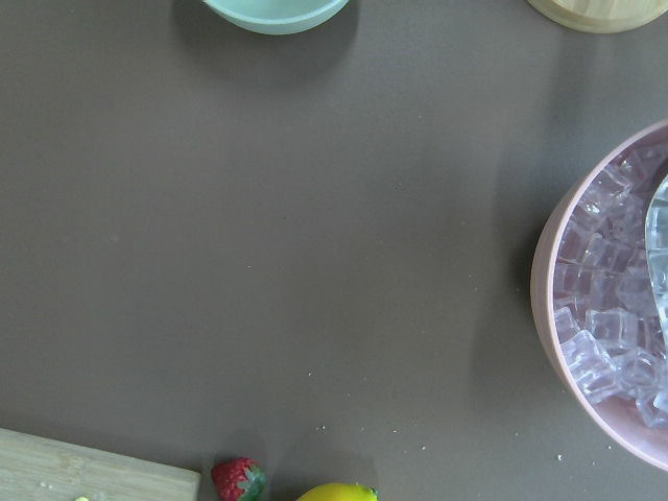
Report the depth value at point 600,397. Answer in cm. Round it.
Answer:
29 centimetres.
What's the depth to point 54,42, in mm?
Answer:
353 millimetres.
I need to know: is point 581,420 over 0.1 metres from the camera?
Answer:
Yes.
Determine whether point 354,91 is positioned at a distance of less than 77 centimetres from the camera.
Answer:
Yes.
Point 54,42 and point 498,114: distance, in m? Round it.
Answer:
0.33 metres.
